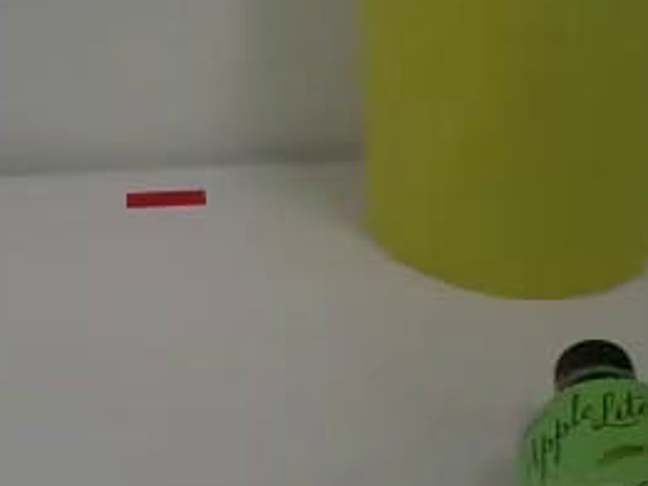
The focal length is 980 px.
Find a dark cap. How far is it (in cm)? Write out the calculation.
Location: (584, 358)
Endpoints: (554, 368), (627, 356)
Apparent span = √((627 - 554)² + (368 - 356)²) = 74 px
Real span ≈ 2.8 cm
Depth = focal length · real span / apparent span = 980 · 2.8 / 74 = 37.1 cm
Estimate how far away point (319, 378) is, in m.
0.432
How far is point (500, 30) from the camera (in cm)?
40.4
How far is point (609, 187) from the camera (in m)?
0.450
